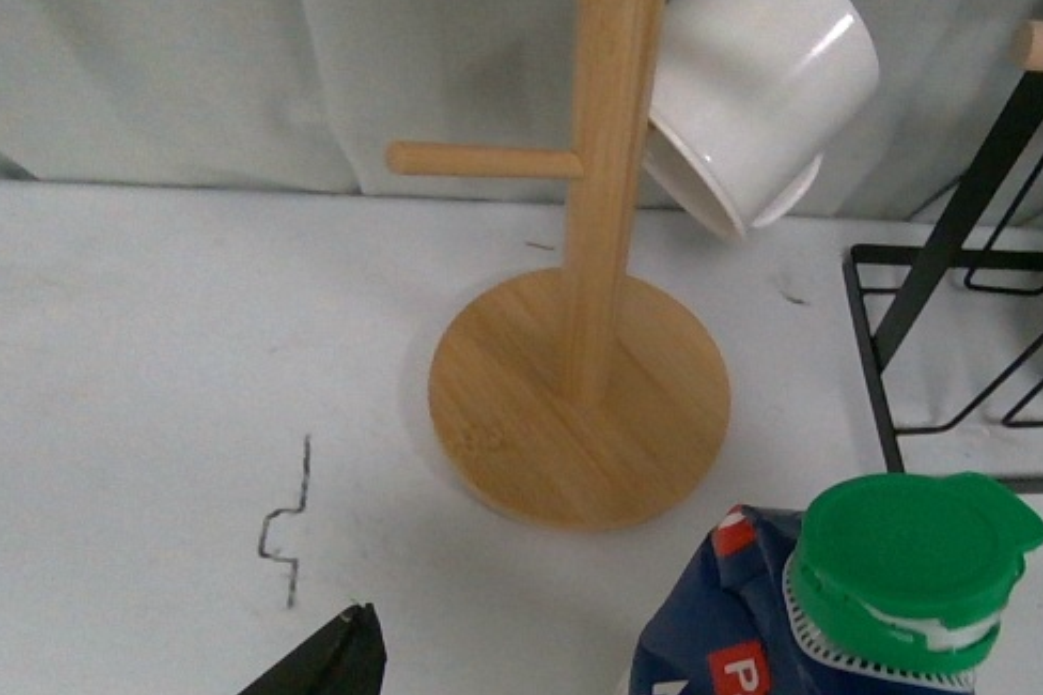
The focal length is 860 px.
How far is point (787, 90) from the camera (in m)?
0.247
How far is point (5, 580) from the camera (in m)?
0.306
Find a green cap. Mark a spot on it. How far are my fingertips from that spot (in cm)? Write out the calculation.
Where the fingertips would meet: pixel (713, 614), depth ≈ 10.2 cm
Green cap: pixel (913, 561), depth ≈ 11.7 cm
Ahead = object depth - fingertip depth = 11.7 - 10.2 = 1.5 cm
Right of the fingertips ≈ 2.9 cm
Down from the fingertips ≈ -0.4 cm
Total distance = √(ahead² + right² + down²) = √(1.5² + 2.9² + (-0.4)²) = 3.3 cm
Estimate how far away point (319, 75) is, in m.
0.326
